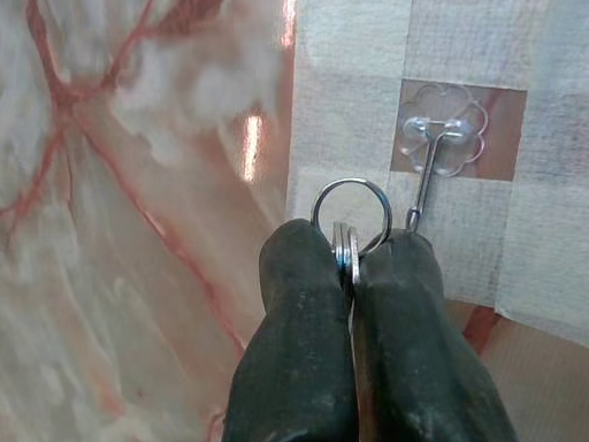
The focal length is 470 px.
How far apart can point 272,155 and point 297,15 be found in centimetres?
4.2

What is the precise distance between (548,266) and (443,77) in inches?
2.11

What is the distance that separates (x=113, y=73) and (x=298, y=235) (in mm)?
122

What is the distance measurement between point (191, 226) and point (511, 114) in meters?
0.119

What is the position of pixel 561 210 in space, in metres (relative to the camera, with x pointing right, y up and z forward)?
(0.063, 0.003, 0.107)

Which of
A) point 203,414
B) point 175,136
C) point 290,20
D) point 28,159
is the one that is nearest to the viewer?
point 290,20

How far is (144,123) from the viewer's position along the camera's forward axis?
0.181 m

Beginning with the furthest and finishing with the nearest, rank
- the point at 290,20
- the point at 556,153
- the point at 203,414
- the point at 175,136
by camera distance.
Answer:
the point at 203,414, the point at 175,136, the point at 290,20, the point at 556,153

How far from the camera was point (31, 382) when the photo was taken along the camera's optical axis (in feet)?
0.985

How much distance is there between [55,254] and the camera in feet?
0.793

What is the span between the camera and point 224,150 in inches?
6.35

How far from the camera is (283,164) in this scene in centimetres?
14.8

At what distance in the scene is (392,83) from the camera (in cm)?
12.2

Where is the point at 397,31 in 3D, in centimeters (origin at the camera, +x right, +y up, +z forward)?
(2.6, 4.8, 11.9)

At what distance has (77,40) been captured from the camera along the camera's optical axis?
0.628ft

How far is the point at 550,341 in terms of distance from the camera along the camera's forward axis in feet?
0.377

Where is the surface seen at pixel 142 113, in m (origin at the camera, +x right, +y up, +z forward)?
(-0.059, 0.041, 0.181)

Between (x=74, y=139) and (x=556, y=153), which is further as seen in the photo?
(x=74, y=139)

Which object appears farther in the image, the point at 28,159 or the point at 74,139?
the point at 28,159

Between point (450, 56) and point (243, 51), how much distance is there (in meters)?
0.065

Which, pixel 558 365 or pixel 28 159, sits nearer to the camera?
pixel 558 365

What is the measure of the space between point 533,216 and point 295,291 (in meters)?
0.070

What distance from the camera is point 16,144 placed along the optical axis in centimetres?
23.7
